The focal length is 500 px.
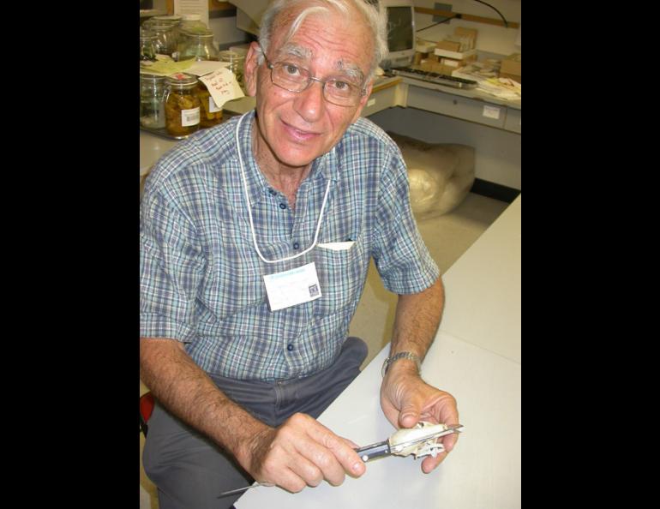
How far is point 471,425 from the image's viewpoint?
0.95 metres

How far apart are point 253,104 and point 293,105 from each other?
1256 mm

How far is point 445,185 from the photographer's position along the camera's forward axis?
3570 millimetres

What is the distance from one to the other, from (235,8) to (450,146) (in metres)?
1.80

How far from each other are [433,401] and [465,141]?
322cm

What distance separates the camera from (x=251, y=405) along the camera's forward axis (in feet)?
3.95

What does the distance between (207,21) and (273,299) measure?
6.95 ft

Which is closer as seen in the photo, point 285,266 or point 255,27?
point 285,266

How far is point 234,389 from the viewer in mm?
1195

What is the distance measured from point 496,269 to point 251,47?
0.88m

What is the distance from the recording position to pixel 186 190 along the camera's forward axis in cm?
103

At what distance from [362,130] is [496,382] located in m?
0.67

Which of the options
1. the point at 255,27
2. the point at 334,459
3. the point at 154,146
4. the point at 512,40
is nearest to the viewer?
the point at 334,459

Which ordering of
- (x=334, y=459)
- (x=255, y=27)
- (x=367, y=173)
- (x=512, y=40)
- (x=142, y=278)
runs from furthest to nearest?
(x=512, y=40), (x=255, y=27), (x=367, y=173), (x=142, y=278), (x=334, y=459)

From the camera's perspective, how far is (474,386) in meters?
1.03

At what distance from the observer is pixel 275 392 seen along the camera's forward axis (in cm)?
121

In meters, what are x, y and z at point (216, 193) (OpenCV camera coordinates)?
(-0.24, -0.13, 1.07)

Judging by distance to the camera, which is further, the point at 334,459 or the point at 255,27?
the point at 255,27

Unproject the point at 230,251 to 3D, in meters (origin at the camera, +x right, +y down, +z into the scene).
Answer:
(-0.22, -0.01, 1.08)

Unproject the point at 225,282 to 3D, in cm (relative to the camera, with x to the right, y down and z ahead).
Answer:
(-23, 6, 110)

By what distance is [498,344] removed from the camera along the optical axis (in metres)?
1.16

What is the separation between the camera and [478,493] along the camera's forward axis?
83 centimetres

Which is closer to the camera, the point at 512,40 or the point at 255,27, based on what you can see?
the point at 255,27
